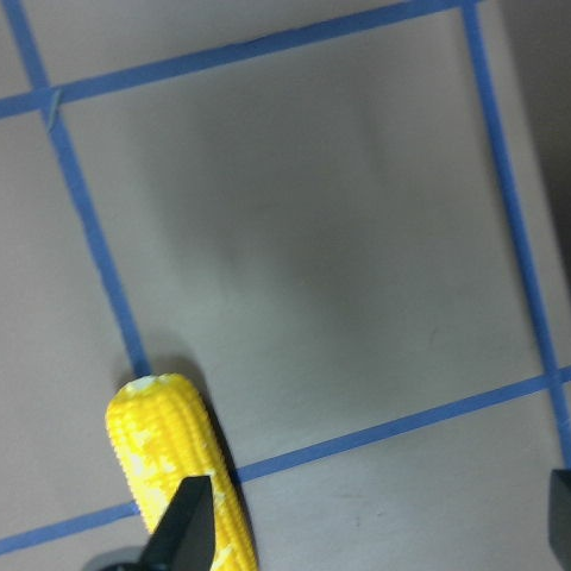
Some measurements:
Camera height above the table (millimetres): 325
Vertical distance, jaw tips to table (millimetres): 178
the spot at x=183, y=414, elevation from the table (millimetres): 42
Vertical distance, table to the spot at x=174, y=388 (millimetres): 35
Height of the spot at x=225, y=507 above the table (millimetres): 35
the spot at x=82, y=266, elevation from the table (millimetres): 0
